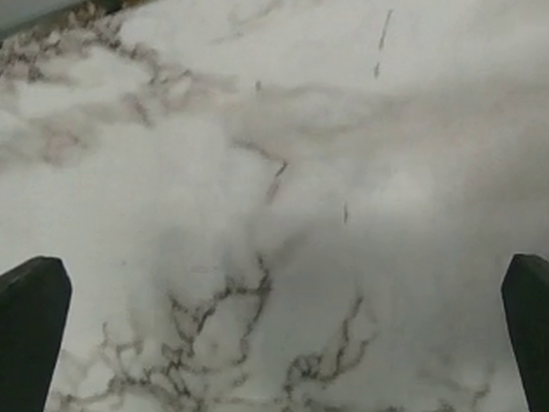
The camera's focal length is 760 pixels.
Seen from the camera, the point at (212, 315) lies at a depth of 18.6 cm.
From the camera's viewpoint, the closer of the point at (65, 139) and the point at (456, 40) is the point at (456, 40).
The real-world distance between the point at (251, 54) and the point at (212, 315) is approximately 6.4 cm.
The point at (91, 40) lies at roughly 20.5 cm from the camera.
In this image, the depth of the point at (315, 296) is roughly 17.2 cm.
